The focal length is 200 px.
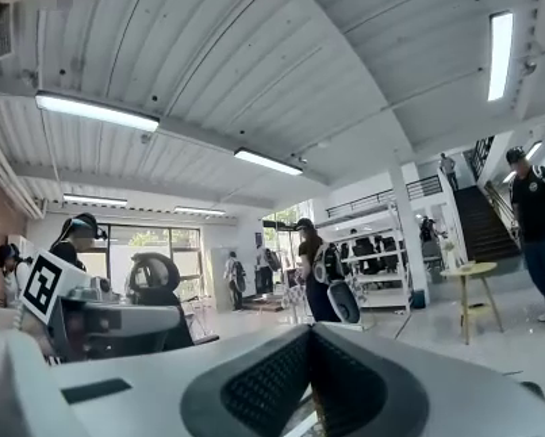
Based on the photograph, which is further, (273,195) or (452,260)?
(273,195)

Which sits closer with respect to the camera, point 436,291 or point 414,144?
point 436,291

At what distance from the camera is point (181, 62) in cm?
162.2

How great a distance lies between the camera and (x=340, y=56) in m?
1.570

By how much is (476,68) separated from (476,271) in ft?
7.494

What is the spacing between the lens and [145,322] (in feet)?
0.573

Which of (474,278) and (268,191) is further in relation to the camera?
(268,191)

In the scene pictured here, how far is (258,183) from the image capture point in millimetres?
4248

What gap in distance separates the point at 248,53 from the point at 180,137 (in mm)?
1279

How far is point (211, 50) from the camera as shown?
1.539 m

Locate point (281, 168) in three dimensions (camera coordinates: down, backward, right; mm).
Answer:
(-758, -3061, 130)

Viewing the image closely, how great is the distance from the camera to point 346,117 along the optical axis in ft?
8.000

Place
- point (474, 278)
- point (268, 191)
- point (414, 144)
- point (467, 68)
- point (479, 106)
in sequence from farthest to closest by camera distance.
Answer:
point (268, 191) > point (414, 144) > point (474, 278) > point (479, 106) > point (467, 68)

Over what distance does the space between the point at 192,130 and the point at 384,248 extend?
360.4cm

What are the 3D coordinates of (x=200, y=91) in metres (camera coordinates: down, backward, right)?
(-1.328, -1.987, -0.799)

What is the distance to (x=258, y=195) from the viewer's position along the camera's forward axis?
4921 mm

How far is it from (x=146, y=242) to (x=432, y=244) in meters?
6.307

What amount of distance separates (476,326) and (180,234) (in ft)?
18.660

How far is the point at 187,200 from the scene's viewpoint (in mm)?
4515

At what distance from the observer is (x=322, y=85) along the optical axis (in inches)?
76.93

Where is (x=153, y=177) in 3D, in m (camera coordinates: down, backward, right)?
(-0.750, -3.672, -2.234)

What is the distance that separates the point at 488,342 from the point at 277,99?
10.843ft

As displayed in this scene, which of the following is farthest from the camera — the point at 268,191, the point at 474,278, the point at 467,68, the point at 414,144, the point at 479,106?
the point at 268,191
